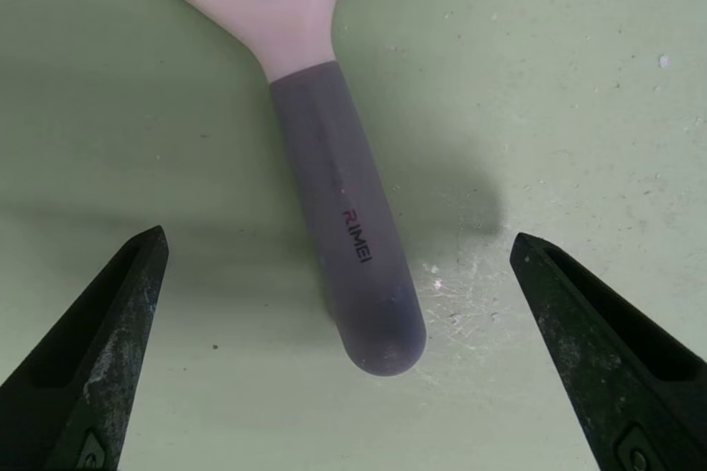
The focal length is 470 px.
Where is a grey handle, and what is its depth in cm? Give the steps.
Location: (347, 210)
Opposite edges: (305, 69), (395, 374)
Size in pixels = √((395 − 305)² + (374 − 69)²) = 318 px
True size ≈ 8.3 cm
Distance = focal length × true size / size in pixels = 470 × 8.3 / 318 = 12.3 cm
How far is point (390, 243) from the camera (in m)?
0.12
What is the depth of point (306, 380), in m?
0.15
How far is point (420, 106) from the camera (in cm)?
12.5
